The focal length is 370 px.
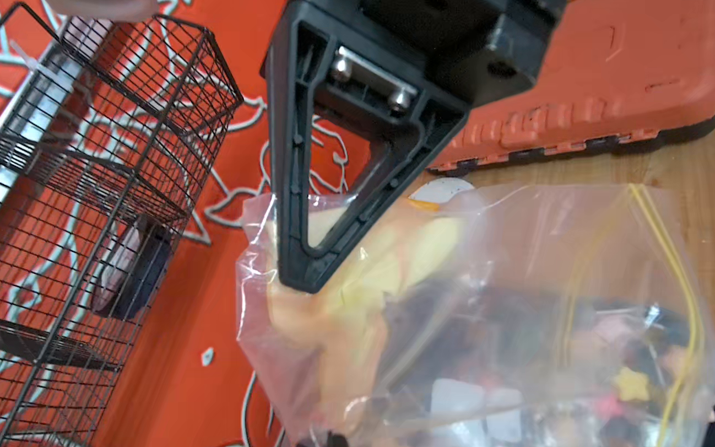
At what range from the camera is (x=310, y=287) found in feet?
0.382

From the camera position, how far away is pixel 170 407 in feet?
1.265

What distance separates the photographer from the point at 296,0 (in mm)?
109

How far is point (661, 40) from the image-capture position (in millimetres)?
342

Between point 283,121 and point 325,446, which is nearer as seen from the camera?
point 325,446

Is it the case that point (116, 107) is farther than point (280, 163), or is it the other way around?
point (116, 107)

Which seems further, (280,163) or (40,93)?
(40,93)

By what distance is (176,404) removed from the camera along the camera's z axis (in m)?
0.391

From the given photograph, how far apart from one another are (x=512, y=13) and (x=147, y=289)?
0.265 metres

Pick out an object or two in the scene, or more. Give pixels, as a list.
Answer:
- bag (496, 326)

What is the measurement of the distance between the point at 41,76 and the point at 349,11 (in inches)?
12.84

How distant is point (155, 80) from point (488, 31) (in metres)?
0.399

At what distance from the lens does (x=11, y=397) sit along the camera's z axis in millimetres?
284

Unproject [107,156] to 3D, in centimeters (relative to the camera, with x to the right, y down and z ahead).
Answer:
(-25.6, -6.4, 35.6)

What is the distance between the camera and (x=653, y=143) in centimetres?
36.1

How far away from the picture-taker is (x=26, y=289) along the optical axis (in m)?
0.293

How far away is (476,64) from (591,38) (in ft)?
1.138

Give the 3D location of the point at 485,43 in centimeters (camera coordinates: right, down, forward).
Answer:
(3.4, -4.6, 11.1)
